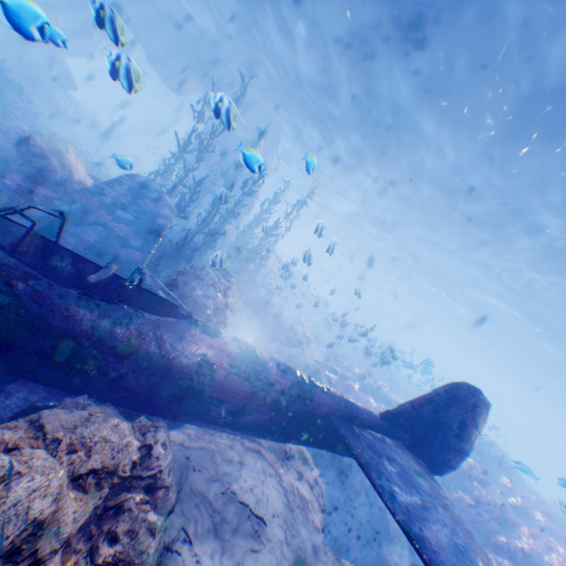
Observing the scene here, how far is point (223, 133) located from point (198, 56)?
43.9 feet

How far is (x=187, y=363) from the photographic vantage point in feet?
11.2

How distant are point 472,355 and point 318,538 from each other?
58.0 m

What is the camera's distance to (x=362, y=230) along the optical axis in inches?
1314

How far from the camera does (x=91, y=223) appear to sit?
21.0 feet

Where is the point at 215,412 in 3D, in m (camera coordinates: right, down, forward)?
(-0.88, 1.68, 3.68)

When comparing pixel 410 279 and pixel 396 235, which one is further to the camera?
pixel 410 279

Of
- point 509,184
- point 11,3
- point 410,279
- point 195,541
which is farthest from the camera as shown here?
point 410,279

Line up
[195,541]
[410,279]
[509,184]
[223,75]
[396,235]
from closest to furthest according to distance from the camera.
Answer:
[195,541] < [509,184] < [223,75] < [396,235] < [410,279]

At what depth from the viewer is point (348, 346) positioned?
30078 millimetres

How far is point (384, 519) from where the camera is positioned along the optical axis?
885 cm

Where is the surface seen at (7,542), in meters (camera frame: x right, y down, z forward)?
(-1.34, 1.26, 1.38)

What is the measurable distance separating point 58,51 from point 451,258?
1319 inches

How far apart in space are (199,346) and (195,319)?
370 millimetres

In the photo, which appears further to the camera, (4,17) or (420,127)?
(420,127)

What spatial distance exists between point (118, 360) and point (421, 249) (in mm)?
27543

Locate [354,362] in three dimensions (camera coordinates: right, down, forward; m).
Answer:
(7.28, 8.09, 28.92)

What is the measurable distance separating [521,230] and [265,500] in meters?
18.0

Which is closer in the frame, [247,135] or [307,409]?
[307,409]

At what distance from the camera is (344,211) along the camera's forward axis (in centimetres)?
3212

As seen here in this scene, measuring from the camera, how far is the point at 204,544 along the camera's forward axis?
2.92 m

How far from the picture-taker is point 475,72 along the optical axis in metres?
9.91

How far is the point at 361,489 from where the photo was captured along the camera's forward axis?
1059 cm
